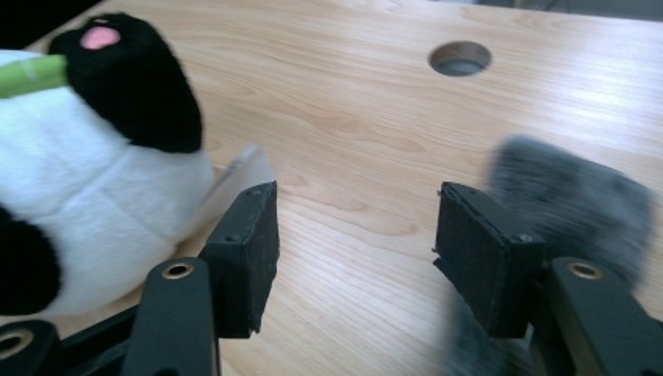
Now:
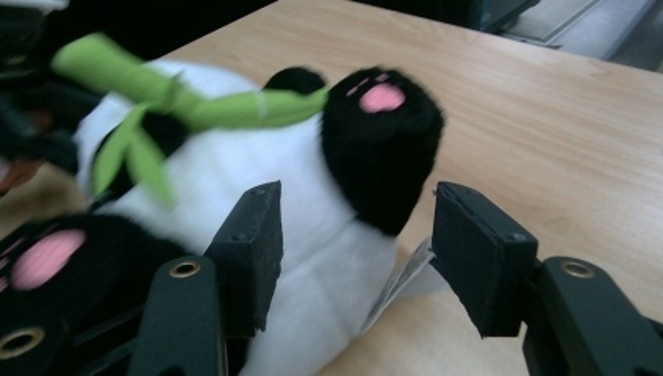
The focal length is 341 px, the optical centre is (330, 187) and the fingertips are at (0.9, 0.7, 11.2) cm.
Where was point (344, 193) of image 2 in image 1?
[115, 127]
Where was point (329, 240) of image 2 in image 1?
[107, 165]
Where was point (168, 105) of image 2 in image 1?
out of view
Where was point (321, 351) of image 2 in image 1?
[134, 249]
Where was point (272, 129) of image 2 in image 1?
[54, 87]
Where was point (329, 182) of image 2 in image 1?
[100, 121]
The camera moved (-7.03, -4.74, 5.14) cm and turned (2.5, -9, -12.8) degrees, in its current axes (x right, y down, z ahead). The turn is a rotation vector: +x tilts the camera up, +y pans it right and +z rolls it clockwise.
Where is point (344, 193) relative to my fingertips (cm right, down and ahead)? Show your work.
In image 1: (115, 127)
Lens distortion: small
Corrected for the turn = (115, 127) rotated by (-2.5, 9, 12.8) degrees = (200, 110)
Shift in x = 200 - 344 = -144 px
Pixels from centre = 200 - 330 = -130 px
Depth = (focal length * move right - pixels from centre * move ahead) / shift = (341 * (-7.03) - (-130) * 5.14) / (-144) = (-2397.23 - (-668.2)) / (-144) = -1729.03 / (-144) = 12.0 cm
Right of the camera = (x - centre x) * depth / focal length = (344 - 330) * 12.0 / 341 = 0.5 cm
Down from the camera = (y - centre y) * depth / focal length = (193 - 187) * 12.0 / 341 = 0.2 cm
Offset = (right, down, depth) - fingertips = (0.5, 0.2, 12.0) - (0.9, 0.7, 11.2) = (-0.4, -0.5, 0.8) cm
Is that point where the fingertips would close? maybe
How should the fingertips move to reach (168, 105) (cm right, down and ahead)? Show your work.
In image 1: out of view, so can't triangulate
Depth by eye: about 13.4 cm
Right of the camera = (x - centre x) * depth / focal length = (168 - 330) * 13.4 / 341 = -6.4 cm
Down from the camera = (y - centre y) * depth / focal length = (105 - 187) * 13.4 / 341 = -3.2 cm
Offset = (right, down, depth) - fingertips = (-6.4, -3.2, 13.4) - (0.9, 0.7, 11.2) = (-7.3, -3.9, 2.2) cm
Is that point where the fingertips would close? no
